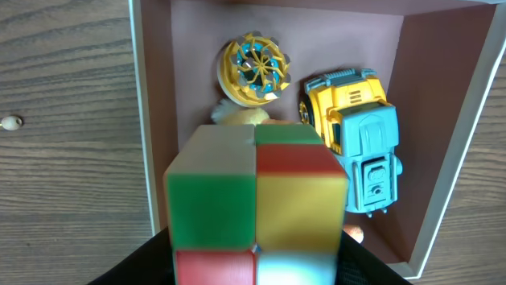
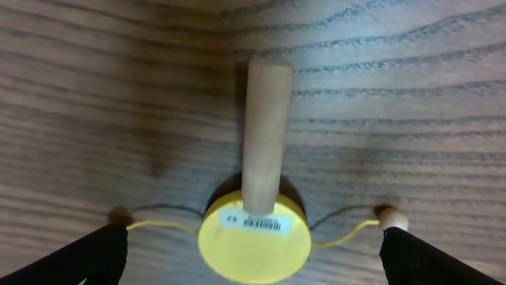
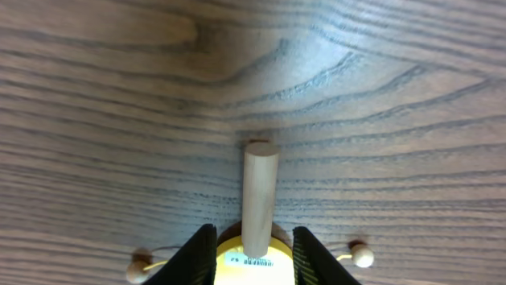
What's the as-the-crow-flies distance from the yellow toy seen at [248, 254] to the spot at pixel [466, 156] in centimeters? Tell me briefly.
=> Roughly 12.1cm in a straight line.
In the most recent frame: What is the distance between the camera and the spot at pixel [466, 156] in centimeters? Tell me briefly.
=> Roughly 12.8cm from the viewpoint.
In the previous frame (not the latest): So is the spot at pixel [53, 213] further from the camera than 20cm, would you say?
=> No
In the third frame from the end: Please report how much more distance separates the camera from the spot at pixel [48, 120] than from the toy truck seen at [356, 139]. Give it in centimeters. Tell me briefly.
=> By about 4.1cm.
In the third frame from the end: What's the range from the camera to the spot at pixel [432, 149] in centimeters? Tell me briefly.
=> 17.9cm or so.
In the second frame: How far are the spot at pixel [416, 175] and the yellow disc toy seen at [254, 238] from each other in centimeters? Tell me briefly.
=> ~7.5cm
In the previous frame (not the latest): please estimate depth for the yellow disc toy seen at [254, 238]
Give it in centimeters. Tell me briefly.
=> 11.3cm or so.
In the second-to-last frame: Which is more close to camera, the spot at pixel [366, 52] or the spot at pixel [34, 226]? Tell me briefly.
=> The nearer one is the spot at pixel [366, 52].
